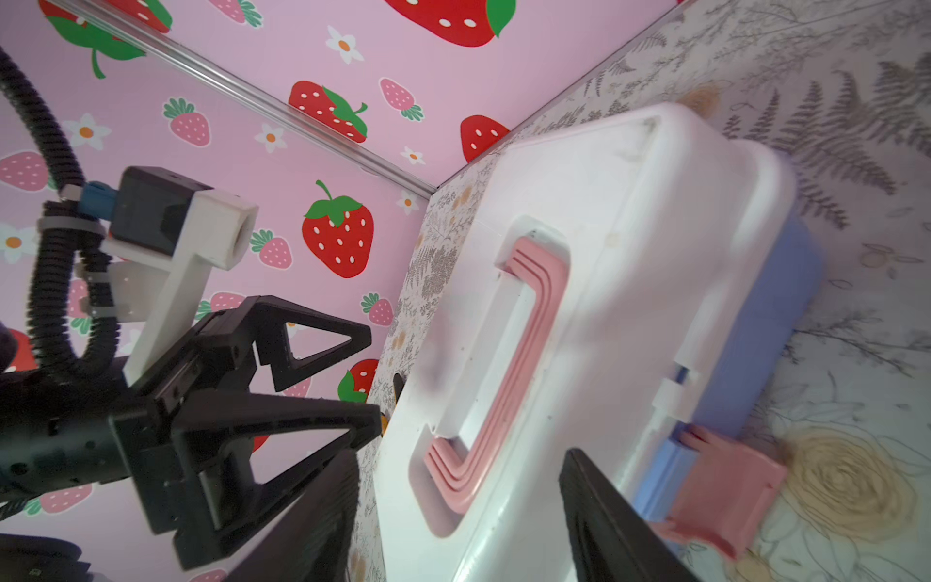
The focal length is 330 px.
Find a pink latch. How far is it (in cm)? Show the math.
Position in the image: (729, 492)
Edge pixels: (696, 539), (738, 443)
Size in pixels = √((738 − 696)² + (539 − 443)²) = 105 px
Physical size ≈ 4.6 cm
Depth = focal length × physical size / size in pixels = 330 × 4.6 / 105 = 14.5 cm
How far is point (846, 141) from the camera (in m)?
0.170
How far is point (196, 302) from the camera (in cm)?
15.8
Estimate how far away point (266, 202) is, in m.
0.727
